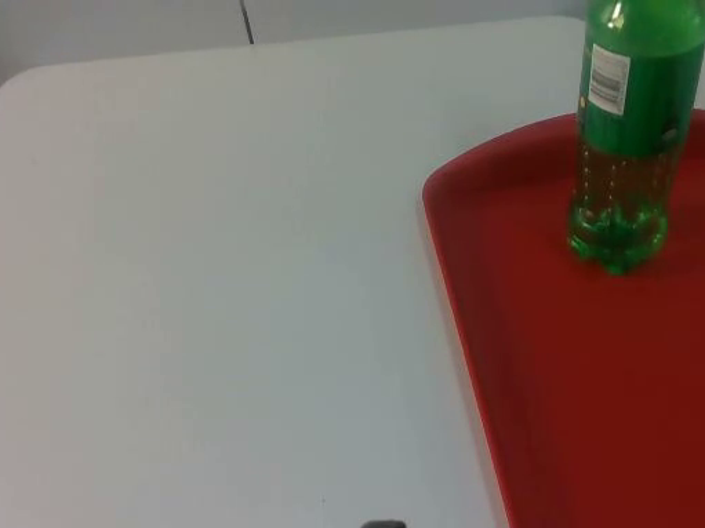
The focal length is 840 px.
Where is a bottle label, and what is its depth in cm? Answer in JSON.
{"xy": [638, 99], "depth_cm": 43.4}
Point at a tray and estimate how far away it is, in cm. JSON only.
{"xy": [675, 405], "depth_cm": 47.1}
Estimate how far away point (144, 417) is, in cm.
48.2
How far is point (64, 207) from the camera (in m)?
0.601
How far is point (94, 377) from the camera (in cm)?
50.1
